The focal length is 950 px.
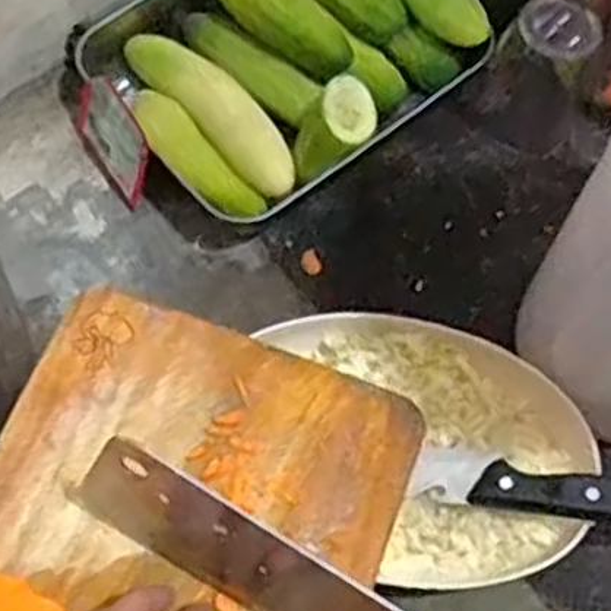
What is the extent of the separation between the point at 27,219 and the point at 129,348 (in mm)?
246

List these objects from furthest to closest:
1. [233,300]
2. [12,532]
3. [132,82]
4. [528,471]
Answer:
[132,82]
[233,300]
[528,471]
[12,532]

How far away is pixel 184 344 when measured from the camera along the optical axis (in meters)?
0.446

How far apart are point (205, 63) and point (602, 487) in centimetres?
37.8

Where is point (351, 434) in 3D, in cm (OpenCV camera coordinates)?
(2.1, 5.9, 43.4)

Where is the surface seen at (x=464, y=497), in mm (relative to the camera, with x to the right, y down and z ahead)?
(92, 111, 547)

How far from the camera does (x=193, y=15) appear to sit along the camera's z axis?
2.300 ft

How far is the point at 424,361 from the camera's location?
57.4 cm

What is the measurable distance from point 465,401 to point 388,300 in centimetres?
10.6

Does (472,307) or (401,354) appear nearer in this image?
(401,354)

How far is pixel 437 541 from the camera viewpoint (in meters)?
0.547

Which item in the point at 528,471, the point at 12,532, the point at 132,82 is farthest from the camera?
the point at 132,82

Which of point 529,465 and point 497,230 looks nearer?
point 529,465

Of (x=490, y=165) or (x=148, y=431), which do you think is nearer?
(x=148, y=431)

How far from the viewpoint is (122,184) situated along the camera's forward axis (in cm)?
65.7

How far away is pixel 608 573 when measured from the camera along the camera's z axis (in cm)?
57.4

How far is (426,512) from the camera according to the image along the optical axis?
55.0 cm

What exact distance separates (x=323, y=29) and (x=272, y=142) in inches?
3.18

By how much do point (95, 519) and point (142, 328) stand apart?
3.68 inches

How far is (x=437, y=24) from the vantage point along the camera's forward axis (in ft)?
2.202

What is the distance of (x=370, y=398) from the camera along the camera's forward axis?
44.2cm

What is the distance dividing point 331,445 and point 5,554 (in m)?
0.152

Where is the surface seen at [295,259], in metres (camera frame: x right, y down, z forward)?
(-0.007, -0.031, 0.648)
